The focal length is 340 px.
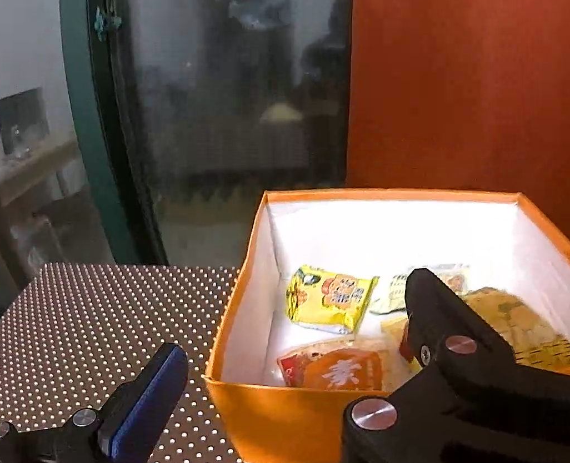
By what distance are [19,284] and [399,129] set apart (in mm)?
1385

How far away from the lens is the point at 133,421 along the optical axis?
7.6 cm

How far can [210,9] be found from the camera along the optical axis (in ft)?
1.556

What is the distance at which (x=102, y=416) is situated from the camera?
74mm

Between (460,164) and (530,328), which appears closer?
(530,328)

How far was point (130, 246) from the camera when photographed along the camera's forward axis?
0.643 m

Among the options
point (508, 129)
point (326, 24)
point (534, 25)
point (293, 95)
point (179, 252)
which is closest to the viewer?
point (534, 25)

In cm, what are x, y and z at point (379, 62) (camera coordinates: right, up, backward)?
(8.8, 16.5, -29.6)

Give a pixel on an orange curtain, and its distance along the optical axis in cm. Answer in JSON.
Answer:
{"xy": [535, 32], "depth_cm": 24.1}

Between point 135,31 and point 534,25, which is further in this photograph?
point 135,31

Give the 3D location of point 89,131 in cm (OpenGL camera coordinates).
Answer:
(-35.4, 18.3, -53.0)

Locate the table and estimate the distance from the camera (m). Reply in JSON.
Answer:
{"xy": [79, 311], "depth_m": 0.409}

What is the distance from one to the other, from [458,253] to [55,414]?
1.634 feet

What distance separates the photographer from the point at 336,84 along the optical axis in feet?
1.703

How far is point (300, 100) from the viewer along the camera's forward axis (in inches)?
21.38

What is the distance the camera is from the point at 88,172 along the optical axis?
577mm

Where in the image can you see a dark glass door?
[223, 60]

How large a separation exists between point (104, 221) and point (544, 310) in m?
0.740

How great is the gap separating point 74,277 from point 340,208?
42.9 centimetres

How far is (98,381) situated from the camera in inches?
12.11
